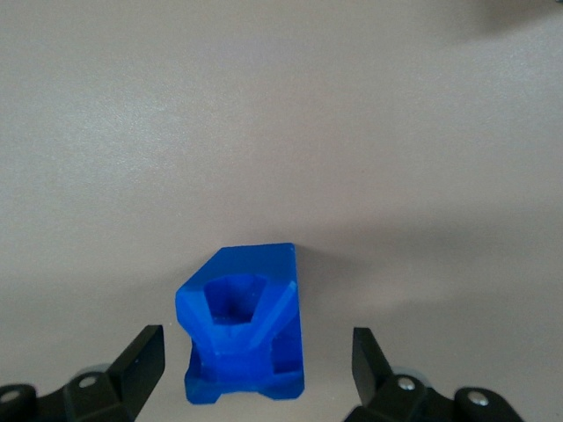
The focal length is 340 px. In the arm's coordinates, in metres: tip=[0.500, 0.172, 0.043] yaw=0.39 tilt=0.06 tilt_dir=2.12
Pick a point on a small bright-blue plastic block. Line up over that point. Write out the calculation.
Small bright-blue plastic block: pixel (244, 323)
Where the gripper would land: (264, 327)
Offset right in the image: about -0.003 m
Offset up in the image: about 0.016 m
Image right, in the arm's axes = (cos(yaw), sin(yaw)) = (cos(0.39), sin(0.39)) = (0.925, 0.380)
Image up, in the arm's axes = (-sin(yaw), cos(yaw)) = (-0.380, 0.925)
Move = offset right * image right + offset up * image up = -0.003 * (0.925, 0.380) + 0.016 * (-0.380, 0.925) = (-0.009, 0.014) m
New position = tip + move = (0.500, 0.172) + (-0.009, 0.014) = (0.491, 0.186) m
Distance to move = sqrt((-0.009)^2 + 0.014^2) = 0.017 m
Lined up already (within 0.02 m)? 0.017 < 0.02, so yes
